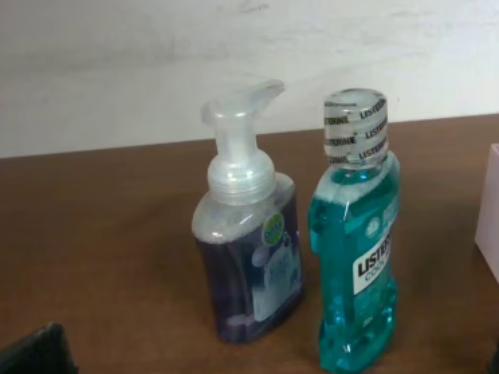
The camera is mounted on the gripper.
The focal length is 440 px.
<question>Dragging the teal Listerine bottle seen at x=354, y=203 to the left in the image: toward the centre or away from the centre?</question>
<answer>toward the centre</answer>
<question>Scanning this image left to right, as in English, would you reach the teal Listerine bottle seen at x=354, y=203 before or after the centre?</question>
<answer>after</answer>
